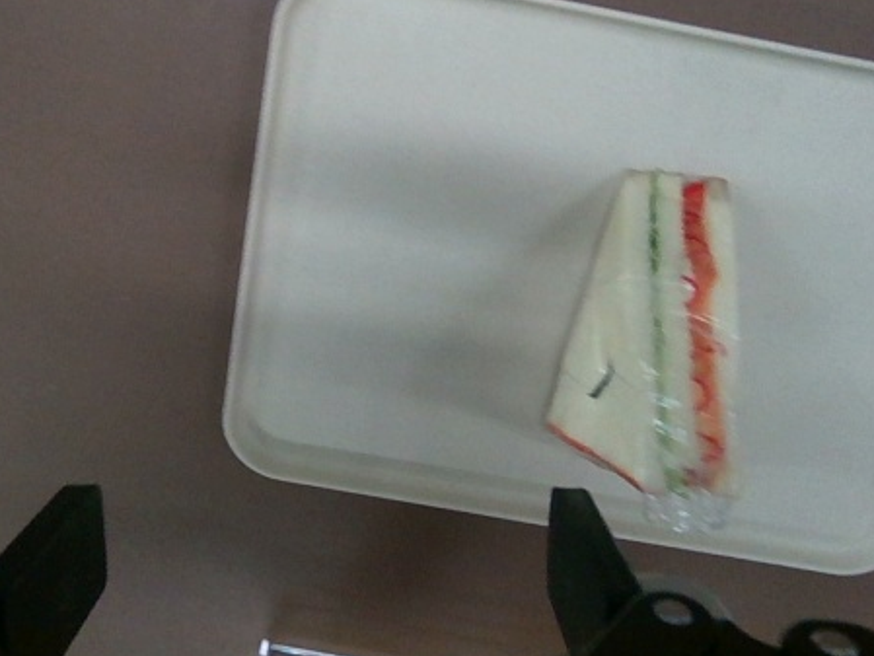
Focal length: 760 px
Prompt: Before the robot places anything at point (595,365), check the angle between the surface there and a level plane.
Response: 80 degrees

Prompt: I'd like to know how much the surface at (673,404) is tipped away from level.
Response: 24 degrees

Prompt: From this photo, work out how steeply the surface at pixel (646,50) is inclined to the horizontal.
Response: 2 degrees

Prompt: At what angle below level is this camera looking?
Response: 66 degrees

